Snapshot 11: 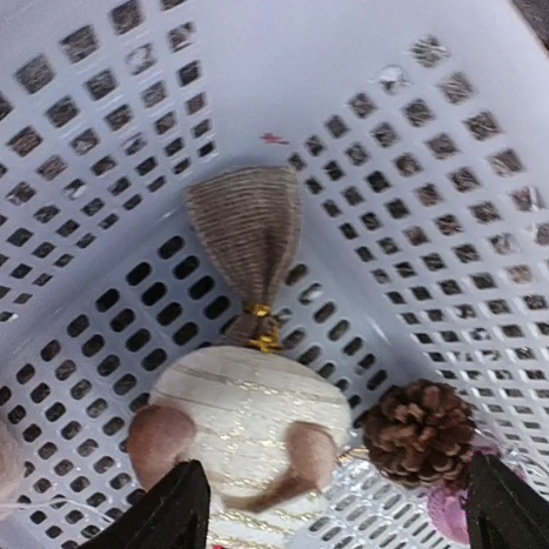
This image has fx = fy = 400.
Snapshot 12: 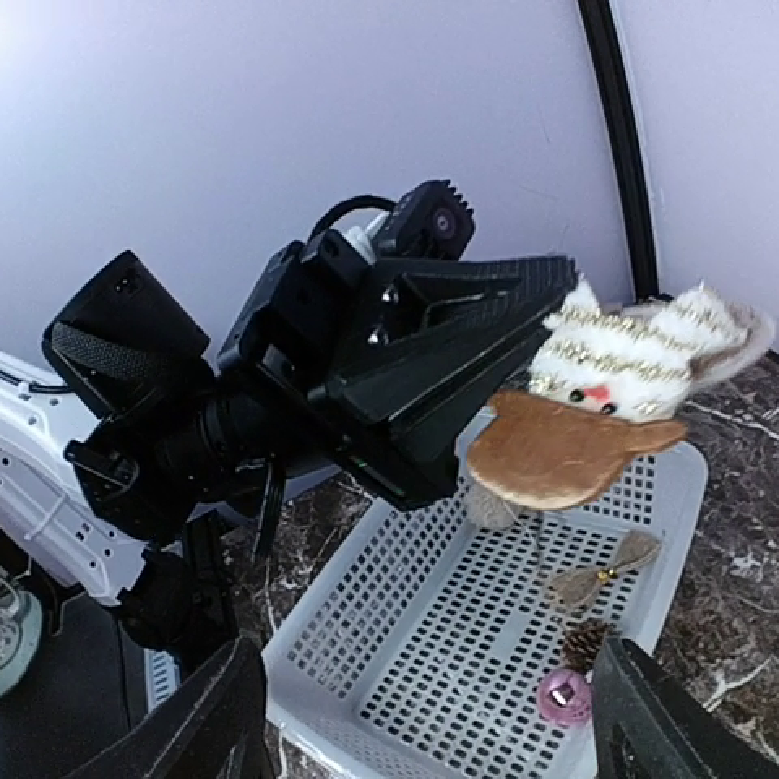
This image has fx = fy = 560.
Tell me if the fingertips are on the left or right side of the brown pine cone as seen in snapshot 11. left
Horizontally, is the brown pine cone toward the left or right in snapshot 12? right
